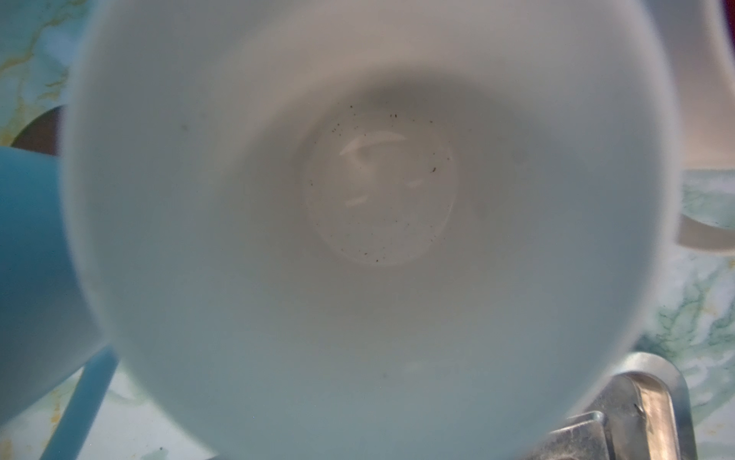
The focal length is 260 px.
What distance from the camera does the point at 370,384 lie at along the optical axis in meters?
0.06

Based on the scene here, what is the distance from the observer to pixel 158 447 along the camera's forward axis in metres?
0.15

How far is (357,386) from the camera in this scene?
0.207 feet

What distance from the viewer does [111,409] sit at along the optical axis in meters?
0.15

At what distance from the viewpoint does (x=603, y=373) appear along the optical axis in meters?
0.04

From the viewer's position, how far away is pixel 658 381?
150 millimetres

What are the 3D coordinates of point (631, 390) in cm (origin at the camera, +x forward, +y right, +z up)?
(16.0, 15.3, -10.3)

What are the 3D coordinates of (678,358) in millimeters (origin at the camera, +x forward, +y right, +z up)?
(159, 181, -85)

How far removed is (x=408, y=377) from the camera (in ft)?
0.21

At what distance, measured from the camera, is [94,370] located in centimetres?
10.1

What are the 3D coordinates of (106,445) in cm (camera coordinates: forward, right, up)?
(15.2, -16.3, -12.7)

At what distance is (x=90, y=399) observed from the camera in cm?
9.8
